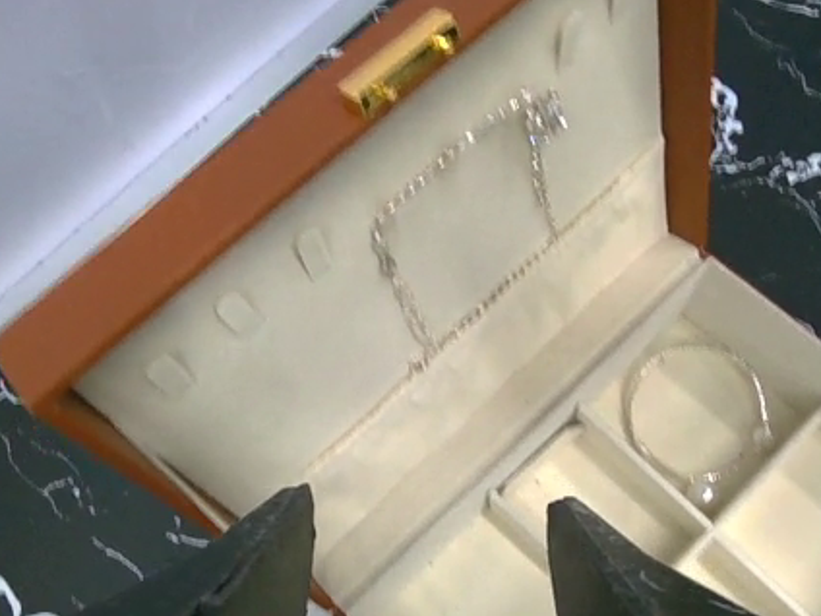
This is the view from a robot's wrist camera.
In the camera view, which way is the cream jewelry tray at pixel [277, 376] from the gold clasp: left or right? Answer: left
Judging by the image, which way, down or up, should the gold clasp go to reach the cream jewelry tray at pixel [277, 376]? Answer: down
